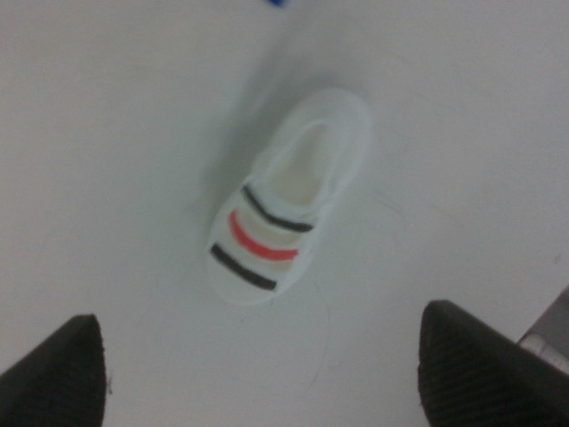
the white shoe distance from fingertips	14.6 cm.
